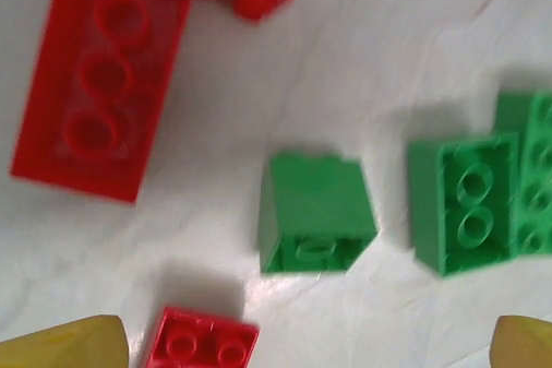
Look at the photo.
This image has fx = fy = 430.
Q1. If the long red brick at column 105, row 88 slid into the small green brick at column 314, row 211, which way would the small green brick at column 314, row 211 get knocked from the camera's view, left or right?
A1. Right.

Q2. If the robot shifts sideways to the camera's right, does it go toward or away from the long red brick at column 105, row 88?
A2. Away from.

